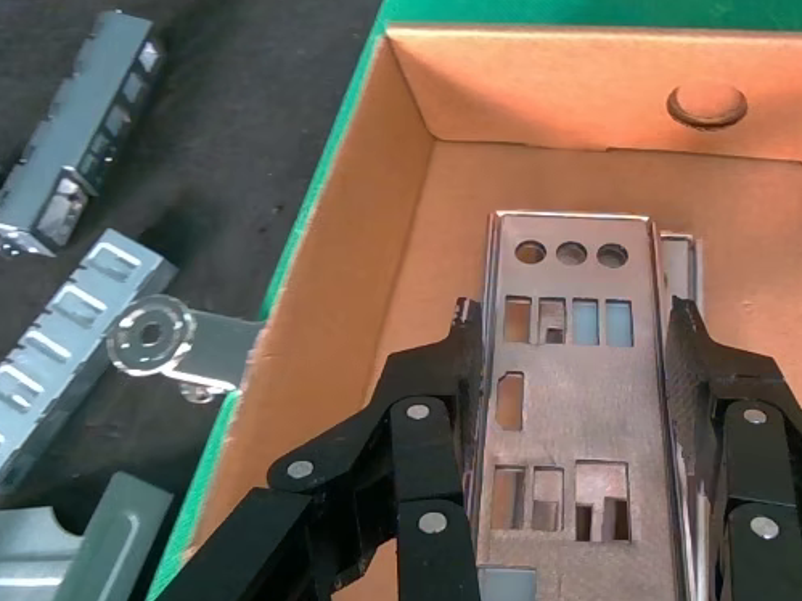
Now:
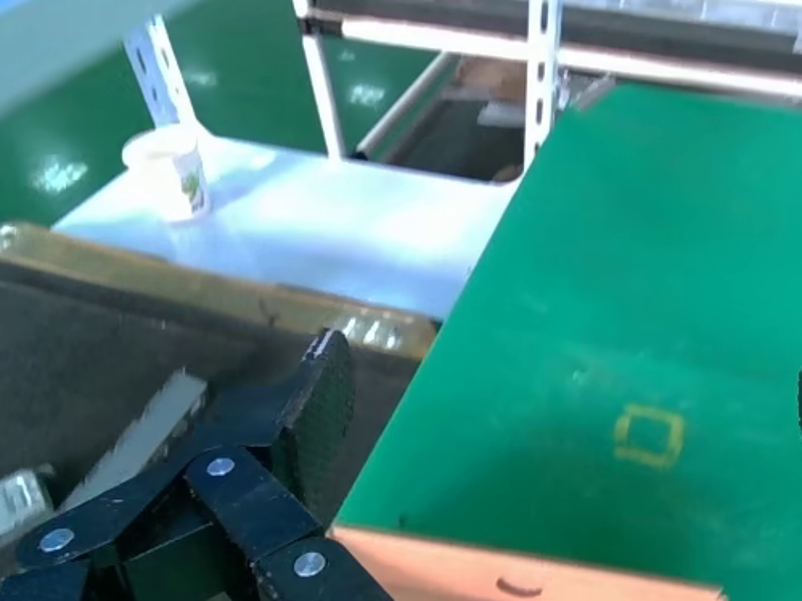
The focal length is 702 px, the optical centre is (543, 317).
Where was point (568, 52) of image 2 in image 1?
out of view
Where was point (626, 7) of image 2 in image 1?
out of view
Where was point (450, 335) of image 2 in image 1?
out of view
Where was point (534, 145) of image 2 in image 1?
out of view
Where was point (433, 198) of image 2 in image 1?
out of view
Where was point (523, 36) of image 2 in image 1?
out of view
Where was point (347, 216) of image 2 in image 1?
out of view
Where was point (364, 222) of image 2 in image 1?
out of view
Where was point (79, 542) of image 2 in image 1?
on the gripper
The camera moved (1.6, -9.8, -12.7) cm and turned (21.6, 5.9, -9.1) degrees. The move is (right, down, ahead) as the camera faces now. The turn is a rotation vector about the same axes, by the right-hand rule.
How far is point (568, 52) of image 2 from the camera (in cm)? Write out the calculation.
Same point in image 1: out of view, so can't triangulate
Depth ≈ 90.9 cm
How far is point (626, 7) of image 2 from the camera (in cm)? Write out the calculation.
Same point in image 1: out of view, so can't triangulate
Depth ≈ 94.3 cm
